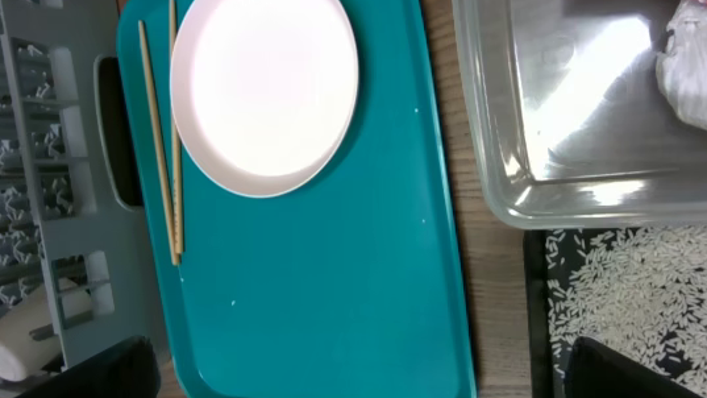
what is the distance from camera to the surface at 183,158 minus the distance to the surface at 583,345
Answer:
323 millimeters.
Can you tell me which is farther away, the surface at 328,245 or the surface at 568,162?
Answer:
The surface at 328,245.
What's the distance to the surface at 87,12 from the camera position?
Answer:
407 millimeters.
